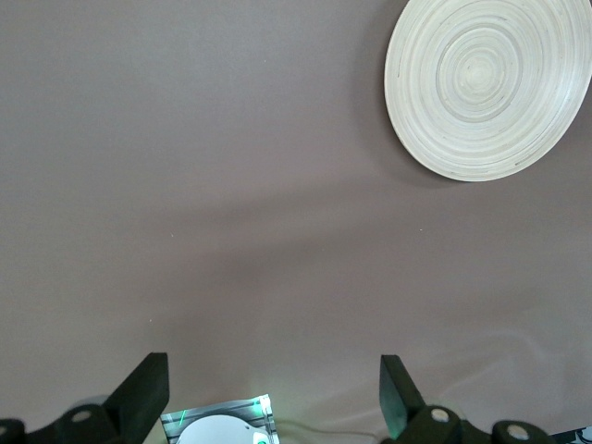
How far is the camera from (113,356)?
58.9 cm

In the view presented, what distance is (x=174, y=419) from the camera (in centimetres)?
64.5

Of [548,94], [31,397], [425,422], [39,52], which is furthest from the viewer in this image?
[31,397]

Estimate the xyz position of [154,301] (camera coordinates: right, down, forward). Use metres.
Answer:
(-0.229, 0.119, 0.565)

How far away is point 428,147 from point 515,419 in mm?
623

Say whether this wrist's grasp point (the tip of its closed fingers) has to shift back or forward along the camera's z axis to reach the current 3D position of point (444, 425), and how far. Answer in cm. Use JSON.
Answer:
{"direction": "back", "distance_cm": 6.5}

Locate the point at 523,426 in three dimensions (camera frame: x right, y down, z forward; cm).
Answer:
(6.1, 5.4, 9.6)

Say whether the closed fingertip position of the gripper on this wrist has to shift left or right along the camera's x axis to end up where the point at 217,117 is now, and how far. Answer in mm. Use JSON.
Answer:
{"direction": "left", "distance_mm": 101}

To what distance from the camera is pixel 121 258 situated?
1.762 feet

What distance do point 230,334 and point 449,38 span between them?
0.555 m

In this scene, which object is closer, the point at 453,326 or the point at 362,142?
the point at 362,142

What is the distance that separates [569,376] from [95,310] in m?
0.902

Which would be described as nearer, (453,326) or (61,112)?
(61,112)

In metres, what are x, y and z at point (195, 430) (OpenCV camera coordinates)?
(-0.182, 0.360, 0.625)

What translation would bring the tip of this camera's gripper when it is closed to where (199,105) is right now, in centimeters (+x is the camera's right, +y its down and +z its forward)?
(-12.4, -22.5, 31.9)

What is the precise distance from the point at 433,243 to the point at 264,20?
1.383 ft

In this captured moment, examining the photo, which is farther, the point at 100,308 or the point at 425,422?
the point at 100,308

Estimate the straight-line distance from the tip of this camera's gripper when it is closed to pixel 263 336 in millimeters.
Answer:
467

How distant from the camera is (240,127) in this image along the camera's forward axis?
19.64 inches

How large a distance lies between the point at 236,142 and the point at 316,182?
0.131 metres

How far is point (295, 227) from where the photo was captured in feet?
1.823

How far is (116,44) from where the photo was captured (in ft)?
1.477

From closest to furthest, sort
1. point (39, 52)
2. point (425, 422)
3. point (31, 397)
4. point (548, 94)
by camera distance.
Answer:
point (425, 422) → point (39, 52) → point (548, 94) → point (31, 397)

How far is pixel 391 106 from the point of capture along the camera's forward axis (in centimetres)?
49.3

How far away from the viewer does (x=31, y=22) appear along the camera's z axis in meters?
0.434

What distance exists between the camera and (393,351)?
2.143 feet

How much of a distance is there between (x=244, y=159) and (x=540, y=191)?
485mm
